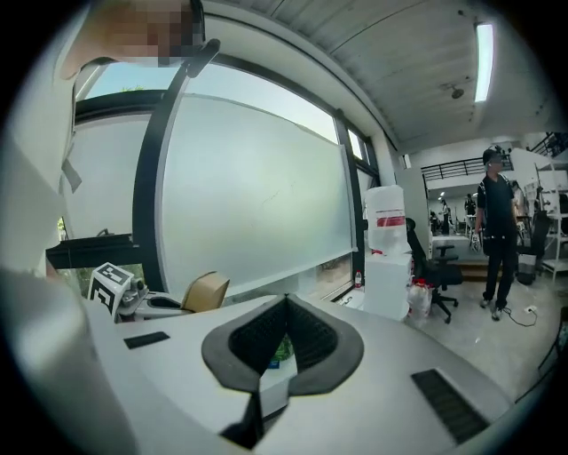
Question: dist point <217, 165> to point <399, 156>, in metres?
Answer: 4.180 metres

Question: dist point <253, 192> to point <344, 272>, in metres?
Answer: 1.335 metres

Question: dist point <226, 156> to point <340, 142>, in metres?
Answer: 1.426 metres

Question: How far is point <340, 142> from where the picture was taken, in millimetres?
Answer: 1454 millimetres

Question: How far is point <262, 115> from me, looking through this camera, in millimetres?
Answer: 846 millimetres

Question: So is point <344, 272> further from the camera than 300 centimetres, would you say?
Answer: no

